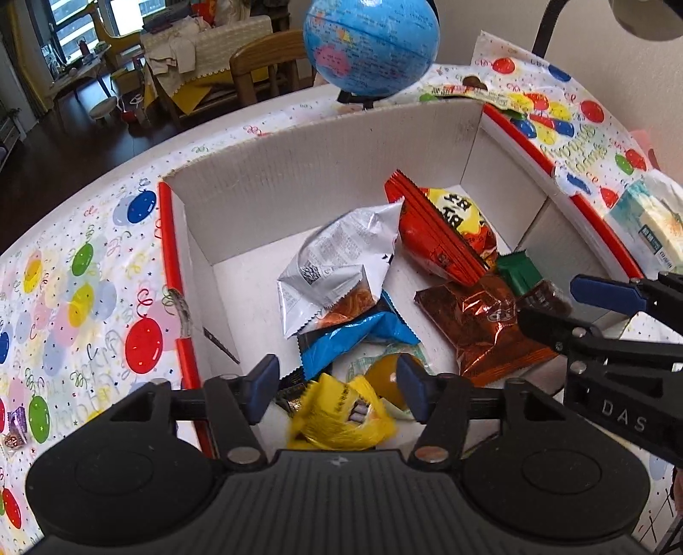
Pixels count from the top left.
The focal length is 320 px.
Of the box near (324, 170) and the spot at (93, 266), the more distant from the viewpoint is the spot at (93, 266).
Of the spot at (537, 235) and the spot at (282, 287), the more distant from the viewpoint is the spot at (537, 235).
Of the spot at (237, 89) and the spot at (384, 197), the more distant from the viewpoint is the spot at (237, 89).
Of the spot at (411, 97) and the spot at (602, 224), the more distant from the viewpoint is the spot at (411, 97).
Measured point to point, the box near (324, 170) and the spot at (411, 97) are 25.5cm apart.
